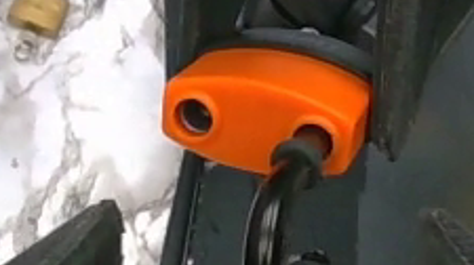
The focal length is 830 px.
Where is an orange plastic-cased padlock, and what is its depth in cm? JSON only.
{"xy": [239, 99], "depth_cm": 17.2}
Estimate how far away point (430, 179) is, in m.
0.657
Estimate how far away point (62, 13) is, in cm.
60.1
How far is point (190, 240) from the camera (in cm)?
55.8
